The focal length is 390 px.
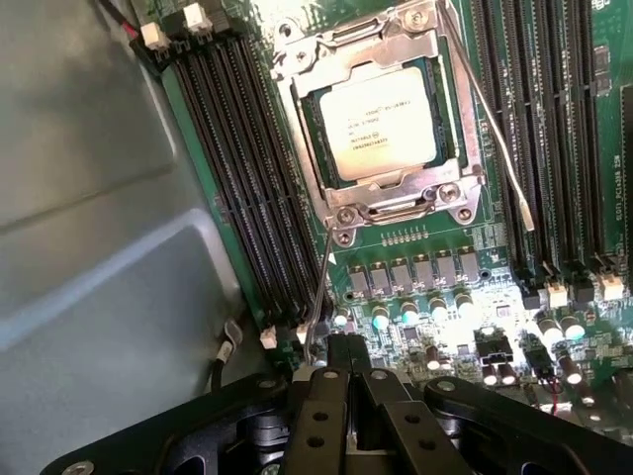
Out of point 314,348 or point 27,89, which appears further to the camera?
point 314,348

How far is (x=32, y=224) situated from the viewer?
110 millimetres

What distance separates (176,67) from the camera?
0.17m

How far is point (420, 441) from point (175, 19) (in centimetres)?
16.4

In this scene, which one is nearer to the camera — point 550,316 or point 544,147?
point 544,147

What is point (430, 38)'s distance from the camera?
14.5 centimetres

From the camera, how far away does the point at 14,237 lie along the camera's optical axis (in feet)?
0.34

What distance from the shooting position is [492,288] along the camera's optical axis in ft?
0.61

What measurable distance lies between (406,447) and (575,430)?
3.9 cm

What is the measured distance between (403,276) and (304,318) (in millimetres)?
55

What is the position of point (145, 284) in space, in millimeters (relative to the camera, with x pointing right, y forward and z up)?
(-66, 150, -16)

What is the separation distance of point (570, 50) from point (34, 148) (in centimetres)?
18.5

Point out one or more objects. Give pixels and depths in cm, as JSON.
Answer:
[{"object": "socket", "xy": [298, 110], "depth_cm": 16.8}, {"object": "cpu", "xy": [378, 123], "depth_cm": 15.9}, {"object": "motherboard", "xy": [435, 298], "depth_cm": 19.1}]

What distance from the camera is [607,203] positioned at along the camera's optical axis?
16.1 cm

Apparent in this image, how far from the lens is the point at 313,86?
160 millimetres

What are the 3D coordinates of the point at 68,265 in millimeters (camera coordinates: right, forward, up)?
(-76, 119, -7)

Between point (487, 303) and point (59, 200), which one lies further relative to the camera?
point (487, 303)

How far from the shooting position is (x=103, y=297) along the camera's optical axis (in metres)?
0.13
